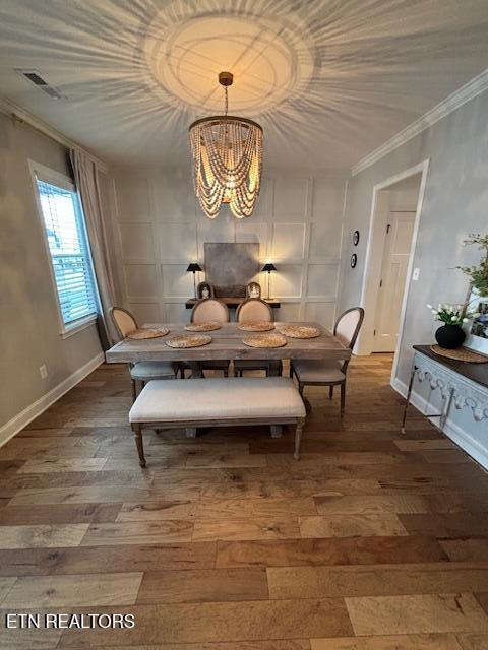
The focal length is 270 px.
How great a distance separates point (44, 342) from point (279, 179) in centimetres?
364

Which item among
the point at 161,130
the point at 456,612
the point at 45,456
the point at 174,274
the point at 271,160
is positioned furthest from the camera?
the point at 174,274

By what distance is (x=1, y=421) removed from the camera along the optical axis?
2082mm

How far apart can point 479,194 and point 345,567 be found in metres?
2.50

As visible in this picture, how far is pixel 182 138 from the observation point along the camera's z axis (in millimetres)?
2809

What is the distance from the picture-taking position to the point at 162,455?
1964 mm

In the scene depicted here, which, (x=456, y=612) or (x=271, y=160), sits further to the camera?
(x=271, y=160)

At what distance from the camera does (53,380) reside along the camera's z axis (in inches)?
106

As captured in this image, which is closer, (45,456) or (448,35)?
(448,35)

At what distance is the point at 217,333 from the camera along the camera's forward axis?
2.36m

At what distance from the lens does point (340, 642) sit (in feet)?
3.35

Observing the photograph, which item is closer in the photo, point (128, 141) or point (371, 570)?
point (371, 570)

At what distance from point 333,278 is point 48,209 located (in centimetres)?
384

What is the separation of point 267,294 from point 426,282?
2.27 m

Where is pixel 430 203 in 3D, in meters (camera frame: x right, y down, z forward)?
(1.65, -1.08, 2.35)

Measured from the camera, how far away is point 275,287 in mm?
4305

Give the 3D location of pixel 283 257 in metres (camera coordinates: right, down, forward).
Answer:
(0.62, -1.07, 4.19)

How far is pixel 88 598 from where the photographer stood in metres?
1.15

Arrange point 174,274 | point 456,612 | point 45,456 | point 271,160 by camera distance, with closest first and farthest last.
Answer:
point 456,612 → point 45,456 → point 271,160 → point 174,274

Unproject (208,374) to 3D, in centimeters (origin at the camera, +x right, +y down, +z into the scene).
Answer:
(-43, 60, 322)

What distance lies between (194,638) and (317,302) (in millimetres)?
3984

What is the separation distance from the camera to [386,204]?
10.8 feet

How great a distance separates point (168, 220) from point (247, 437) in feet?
10.9
